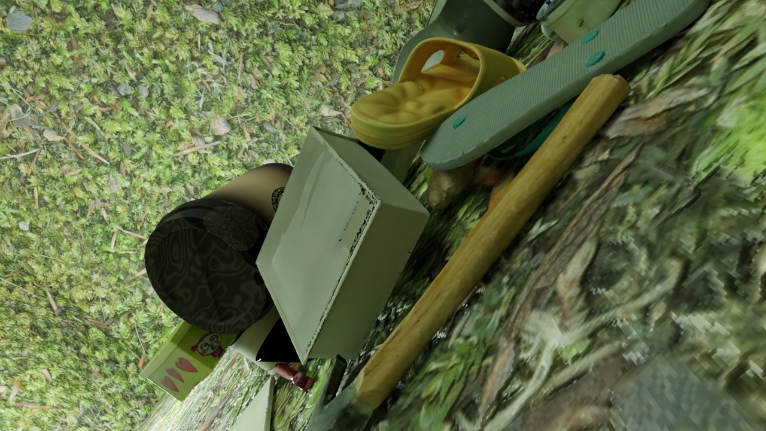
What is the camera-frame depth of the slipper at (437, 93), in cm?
60.8
